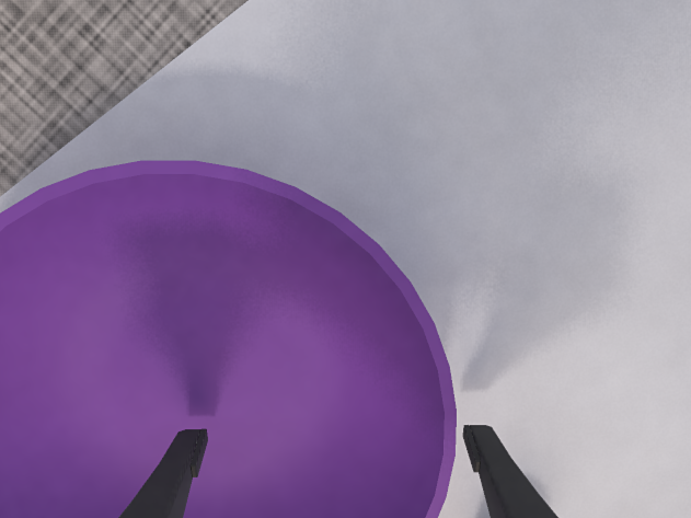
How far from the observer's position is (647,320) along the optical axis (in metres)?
0.167

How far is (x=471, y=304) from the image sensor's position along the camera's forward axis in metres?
0.164

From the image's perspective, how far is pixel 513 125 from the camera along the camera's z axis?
156mm

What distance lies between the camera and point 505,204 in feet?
0.524

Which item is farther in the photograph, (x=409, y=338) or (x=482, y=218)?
(x=482, y=218)

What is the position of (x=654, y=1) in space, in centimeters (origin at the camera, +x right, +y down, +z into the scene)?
(8.4, -7.0, 15.2)

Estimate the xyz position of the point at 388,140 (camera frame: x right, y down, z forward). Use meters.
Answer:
(0.012, -0.033, 0.155)

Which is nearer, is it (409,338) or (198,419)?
(409,338)

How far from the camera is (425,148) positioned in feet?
0.512

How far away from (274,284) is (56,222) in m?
0.056

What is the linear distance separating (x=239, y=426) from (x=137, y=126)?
0.294ft

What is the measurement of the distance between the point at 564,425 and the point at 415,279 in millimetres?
66

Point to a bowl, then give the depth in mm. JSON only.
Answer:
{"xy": [214, 346], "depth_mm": 159}

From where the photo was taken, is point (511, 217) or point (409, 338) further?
point (511, 217)

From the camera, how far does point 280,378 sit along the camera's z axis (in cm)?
16.1

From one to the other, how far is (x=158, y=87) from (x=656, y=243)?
0.148 meters

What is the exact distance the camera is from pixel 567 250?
6.41 inches

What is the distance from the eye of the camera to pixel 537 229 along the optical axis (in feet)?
0.529
